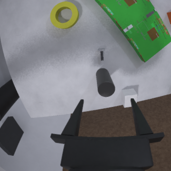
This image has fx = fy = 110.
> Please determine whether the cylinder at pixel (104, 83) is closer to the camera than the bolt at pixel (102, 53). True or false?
True.
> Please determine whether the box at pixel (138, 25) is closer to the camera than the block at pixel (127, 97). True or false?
True.
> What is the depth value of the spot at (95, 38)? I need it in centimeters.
20.7cm.
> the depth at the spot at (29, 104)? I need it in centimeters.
28.7cm.
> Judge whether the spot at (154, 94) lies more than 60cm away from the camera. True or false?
False.
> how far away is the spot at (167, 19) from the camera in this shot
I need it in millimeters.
169mm.
